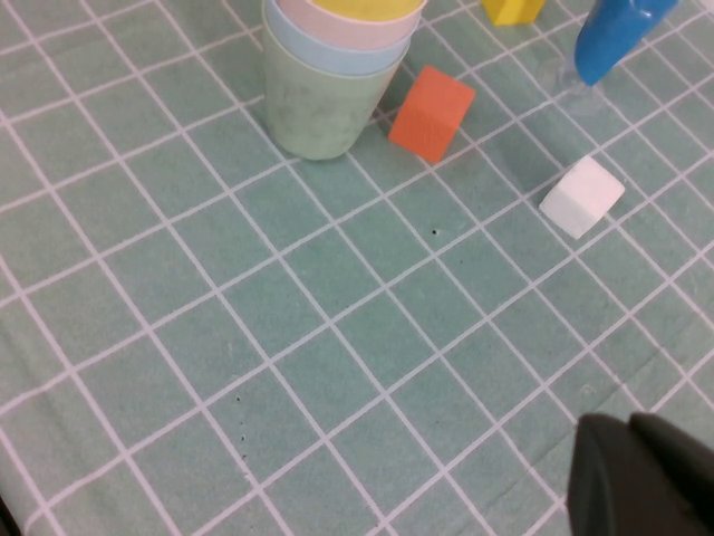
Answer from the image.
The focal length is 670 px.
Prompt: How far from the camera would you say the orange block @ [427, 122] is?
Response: roughly 41.7cm

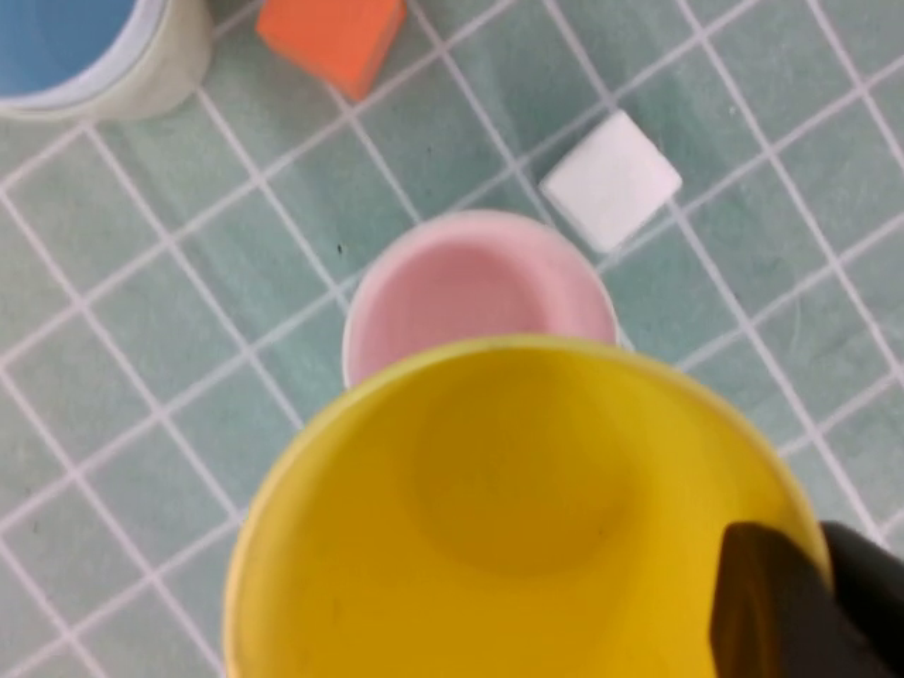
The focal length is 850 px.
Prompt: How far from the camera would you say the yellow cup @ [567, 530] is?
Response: roughly 16.4cm

